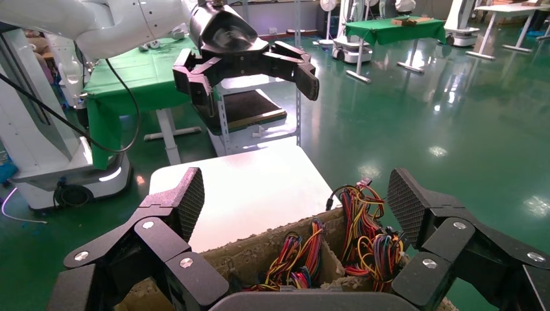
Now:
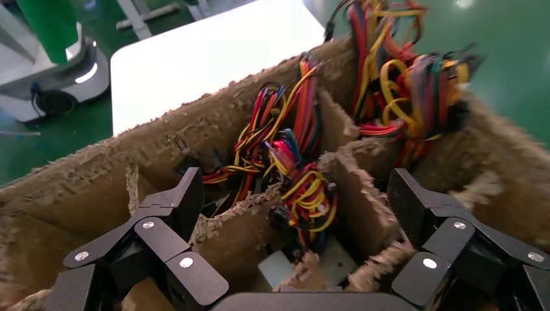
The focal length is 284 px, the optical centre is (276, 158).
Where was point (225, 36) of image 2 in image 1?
[245, 172]
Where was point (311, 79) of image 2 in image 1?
[318, 235]
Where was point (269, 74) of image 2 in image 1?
[292, 227]
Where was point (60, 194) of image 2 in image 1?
[148, 290]
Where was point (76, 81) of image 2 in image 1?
[100, 180]
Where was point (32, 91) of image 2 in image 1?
[59, 183]
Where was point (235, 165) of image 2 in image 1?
[265, 284]
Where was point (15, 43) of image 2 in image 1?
[61, 143]
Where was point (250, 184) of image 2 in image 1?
hidden
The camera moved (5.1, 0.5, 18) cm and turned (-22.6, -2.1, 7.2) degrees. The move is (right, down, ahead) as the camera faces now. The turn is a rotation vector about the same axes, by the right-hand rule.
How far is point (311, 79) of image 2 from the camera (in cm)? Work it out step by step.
Same point in image 1: (318, 235)
Lens distortion: small
Without the rotation = (318, 235) rotated by (22.6, 2.1, -7.2) degrees = (330, 115)
Parallax in y = 115 - 79 = 36 px
Pixels from centre = 115 - 158 = -43 px
Depth = (focal length * move down - pixels from centre * move ahead) / parallax = (284 * 0.5 - (-43) * 18) / 36 = (142 - (-774)) / 36 = 916 / 36 = 25.4 cm
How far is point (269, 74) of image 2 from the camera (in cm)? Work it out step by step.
Same point in image 1: (292, 227)
Lens distortion: small
Without the rotation = (292, 227) rotated by (22.6, 2.1, -7.2) degrees = (304, 110)
Parallax in y = 110 - 74 = 36 px
Pixels from centre = 110 - 158 = -48 px
Depth = (focal length * move down - pixels from centre * move ahead) / parallax = (284 * 0.5 - (-48) * 18) / 36 = (142 - (-864)) / 36 = 1006 / 36 = 27.9 cm
